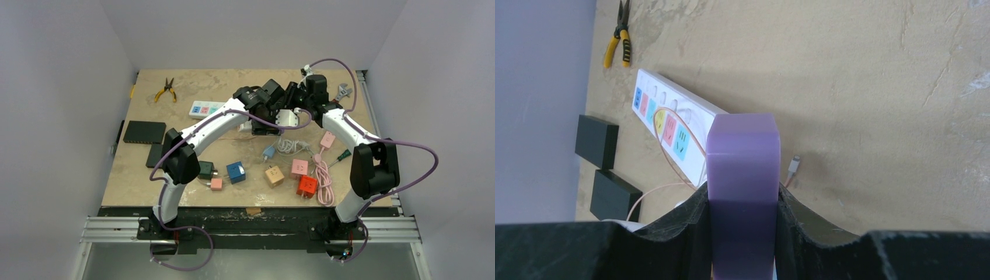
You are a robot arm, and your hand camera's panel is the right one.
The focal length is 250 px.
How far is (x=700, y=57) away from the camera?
0.406 m

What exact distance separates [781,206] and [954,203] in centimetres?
19.4

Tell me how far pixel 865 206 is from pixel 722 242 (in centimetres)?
18.7

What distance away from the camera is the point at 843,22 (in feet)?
0.891

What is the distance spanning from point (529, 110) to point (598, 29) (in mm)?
261

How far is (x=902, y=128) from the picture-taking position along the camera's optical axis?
0.236 metres

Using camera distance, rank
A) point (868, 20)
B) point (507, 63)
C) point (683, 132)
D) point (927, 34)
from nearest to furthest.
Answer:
point (927, 34), point (868, 20), point (683, 132), point (507, 63)

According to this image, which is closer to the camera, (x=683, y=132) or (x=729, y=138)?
(x=729, y=138)

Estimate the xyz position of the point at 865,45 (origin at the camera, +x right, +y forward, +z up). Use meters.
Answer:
(0.121, 0.258, 0.101)

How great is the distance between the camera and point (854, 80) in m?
0.263

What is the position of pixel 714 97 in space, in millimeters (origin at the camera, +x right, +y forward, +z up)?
(-50, 384, 69)

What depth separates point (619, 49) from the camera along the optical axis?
0.570m

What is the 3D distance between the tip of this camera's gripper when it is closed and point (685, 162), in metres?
0.179

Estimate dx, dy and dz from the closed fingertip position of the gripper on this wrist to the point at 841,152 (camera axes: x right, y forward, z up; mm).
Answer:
(102, 120, 16)

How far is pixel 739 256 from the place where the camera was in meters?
0.121

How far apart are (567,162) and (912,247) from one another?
0.825 m

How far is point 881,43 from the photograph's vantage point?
0.249 metres

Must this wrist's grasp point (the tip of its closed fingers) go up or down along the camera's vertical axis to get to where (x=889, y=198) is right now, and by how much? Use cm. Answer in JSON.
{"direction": "down", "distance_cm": 2.6}

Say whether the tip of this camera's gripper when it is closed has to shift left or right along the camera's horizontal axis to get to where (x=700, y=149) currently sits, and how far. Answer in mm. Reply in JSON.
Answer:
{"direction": "left", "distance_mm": 51}

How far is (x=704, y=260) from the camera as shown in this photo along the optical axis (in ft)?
0.323

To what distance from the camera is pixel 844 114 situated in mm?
268

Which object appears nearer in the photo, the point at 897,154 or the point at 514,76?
the point at 897,154

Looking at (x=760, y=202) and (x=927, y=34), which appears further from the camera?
(x=927, y=34)

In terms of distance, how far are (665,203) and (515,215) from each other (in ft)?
1.491

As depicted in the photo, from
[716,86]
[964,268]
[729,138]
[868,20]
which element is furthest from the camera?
[716,86]

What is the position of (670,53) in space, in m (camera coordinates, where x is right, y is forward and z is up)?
(-0.140, 0.456, 0.163)

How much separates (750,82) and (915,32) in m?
0.189
